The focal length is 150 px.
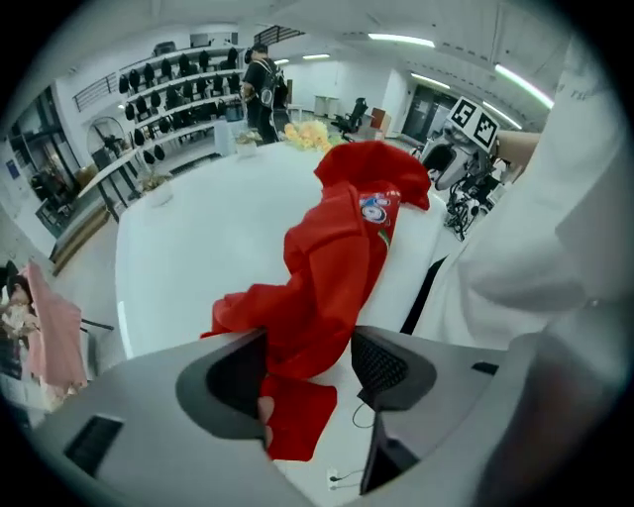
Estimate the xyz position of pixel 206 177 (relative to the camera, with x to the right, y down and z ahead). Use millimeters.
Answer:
(-282, -202, 319)

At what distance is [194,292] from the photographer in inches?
6.63

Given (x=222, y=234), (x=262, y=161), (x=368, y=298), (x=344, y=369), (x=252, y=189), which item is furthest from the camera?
(x=262, y=161)

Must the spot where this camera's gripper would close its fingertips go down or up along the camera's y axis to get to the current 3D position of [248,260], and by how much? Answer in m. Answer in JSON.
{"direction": "up", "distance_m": 0.044}

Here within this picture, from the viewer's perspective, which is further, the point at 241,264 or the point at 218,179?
the point at 218,179

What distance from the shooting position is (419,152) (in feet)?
8.846

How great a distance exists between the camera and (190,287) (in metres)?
0.171

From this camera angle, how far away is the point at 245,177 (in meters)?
0.327

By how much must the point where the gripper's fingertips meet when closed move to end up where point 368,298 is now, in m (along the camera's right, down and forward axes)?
(0.063, 0.005, 0.076)

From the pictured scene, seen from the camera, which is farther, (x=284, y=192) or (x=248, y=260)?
(x=284, y=192)

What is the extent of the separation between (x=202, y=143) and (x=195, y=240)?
11.442 ft

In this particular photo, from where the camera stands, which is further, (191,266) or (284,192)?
(284,192)

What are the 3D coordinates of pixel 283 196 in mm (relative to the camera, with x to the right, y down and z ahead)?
(-62, -120, 297)

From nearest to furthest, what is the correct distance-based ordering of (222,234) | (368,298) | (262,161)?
1. (368,298)
2. (222,234)
3. (262,161)

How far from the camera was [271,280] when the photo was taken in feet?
0.633

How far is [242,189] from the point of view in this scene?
0.298m

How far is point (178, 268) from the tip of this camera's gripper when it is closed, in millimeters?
227

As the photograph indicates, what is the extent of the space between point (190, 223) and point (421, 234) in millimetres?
459

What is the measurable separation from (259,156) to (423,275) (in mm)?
525

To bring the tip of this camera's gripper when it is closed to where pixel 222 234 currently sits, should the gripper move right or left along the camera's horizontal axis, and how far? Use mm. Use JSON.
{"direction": "left", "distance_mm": 160}

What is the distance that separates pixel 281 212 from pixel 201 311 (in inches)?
8.06

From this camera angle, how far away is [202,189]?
0.290 metres

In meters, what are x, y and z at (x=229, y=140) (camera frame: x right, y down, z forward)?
(-1.052, -1.427, 1.450)

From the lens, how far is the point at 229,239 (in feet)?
0.730

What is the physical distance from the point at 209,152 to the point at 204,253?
2951 mm

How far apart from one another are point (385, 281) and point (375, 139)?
16.659ft

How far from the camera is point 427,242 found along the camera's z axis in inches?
10.43
